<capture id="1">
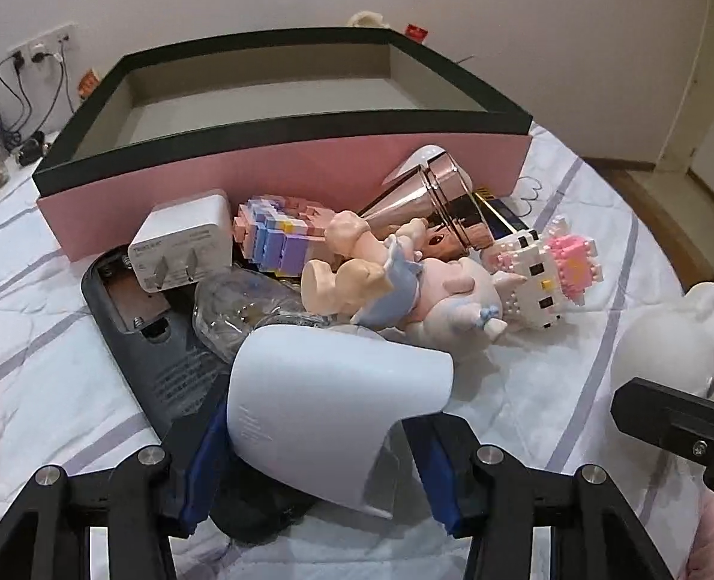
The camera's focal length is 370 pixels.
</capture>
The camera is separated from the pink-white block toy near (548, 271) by 5.9 inches.
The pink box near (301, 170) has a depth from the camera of 6.9 inches.
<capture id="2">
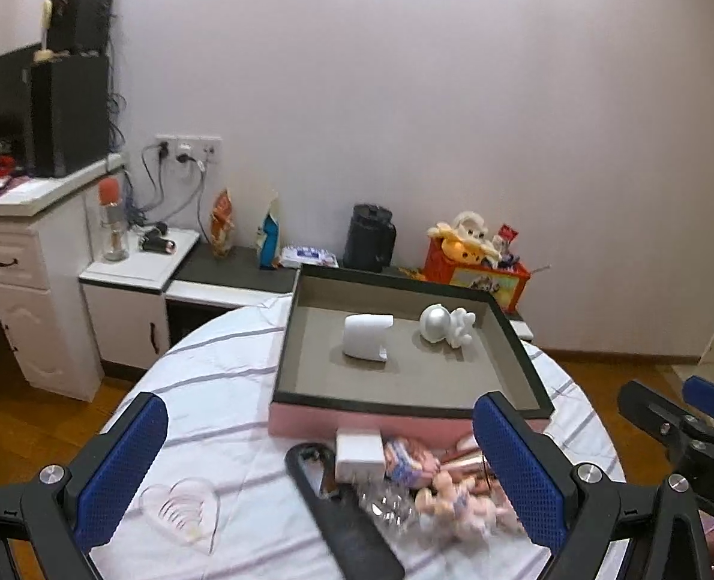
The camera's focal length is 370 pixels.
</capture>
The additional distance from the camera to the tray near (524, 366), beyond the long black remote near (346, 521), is 5.9 inches.
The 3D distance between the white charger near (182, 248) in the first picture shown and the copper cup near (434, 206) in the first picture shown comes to 4.1 inches.
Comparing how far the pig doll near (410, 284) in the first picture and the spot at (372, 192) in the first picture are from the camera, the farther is the spot at (372, 192) in the first picture.
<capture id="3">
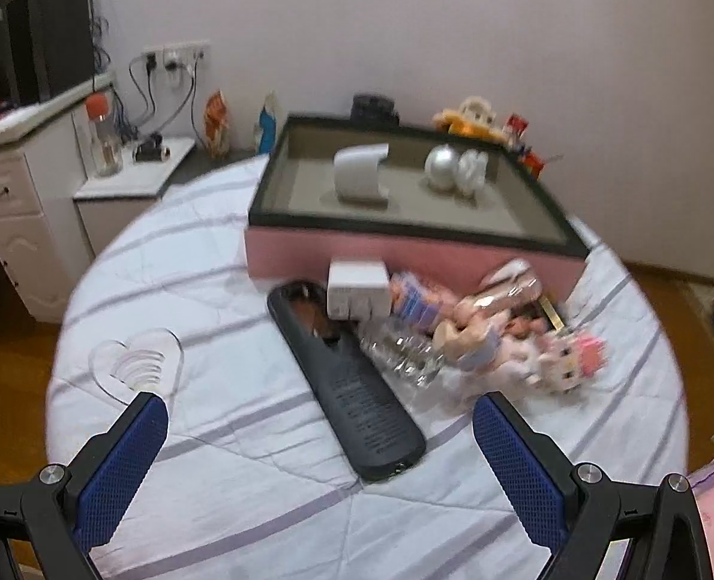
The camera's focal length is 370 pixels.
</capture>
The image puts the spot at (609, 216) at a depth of 57.9 inches.
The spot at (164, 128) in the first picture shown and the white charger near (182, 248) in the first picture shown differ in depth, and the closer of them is the white charger near (182, 248) in the first picture shown.
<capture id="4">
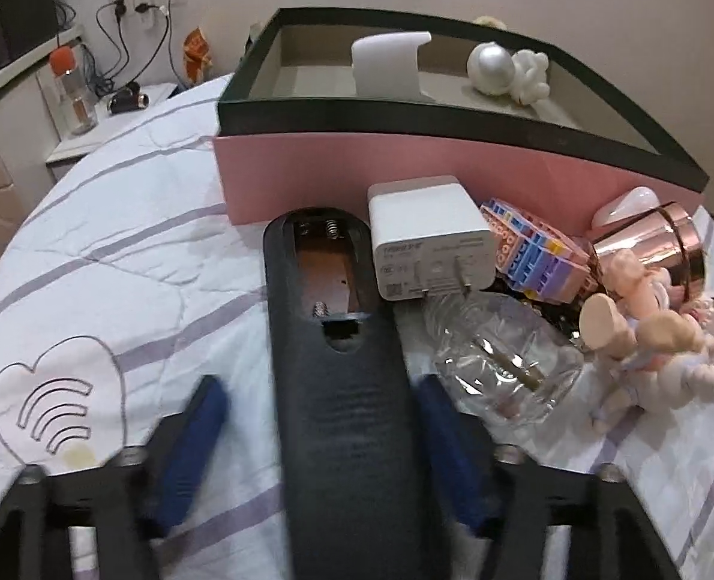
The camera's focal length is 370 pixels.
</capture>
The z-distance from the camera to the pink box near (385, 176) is 5.7 inches.
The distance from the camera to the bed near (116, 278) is 5.1 inches.
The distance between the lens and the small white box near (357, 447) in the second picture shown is 11.2 inches.
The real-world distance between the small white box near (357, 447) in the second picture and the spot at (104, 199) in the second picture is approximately 39.9 inches.
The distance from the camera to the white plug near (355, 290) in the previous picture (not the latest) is 8.8 inches.
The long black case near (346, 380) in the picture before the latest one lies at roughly 8.2 inches from the camera.
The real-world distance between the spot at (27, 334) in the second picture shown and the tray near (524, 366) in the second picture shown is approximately 50.3 inches.
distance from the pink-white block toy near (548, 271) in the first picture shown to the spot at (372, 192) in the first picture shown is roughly 4.0 inches
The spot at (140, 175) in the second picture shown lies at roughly 43.8 inches from the camera.
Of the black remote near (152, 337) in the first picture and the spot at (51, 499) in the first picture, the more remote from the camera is the black remote near (152, 337) in the first picture.
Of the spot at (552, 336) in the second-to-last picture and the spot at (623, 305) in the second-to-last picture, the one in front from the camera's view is the spot at (552, 336) in the second-to-last picture.
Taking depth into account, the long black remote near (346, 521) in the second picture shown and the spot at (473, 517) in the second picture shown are 3.9 inches apart.
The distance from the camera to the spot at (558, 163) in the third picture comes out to 50.7 inches.
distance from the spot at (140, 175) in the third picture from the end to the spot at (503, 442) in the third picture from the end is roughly 54.3 inches
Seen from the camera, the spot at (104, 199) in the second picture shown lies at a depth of 34.2 inches.
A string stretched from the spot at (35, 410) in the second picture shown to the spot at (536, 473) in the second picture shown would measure 57.1 inches.
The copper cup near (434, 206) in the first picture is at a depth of 5.9 inches.
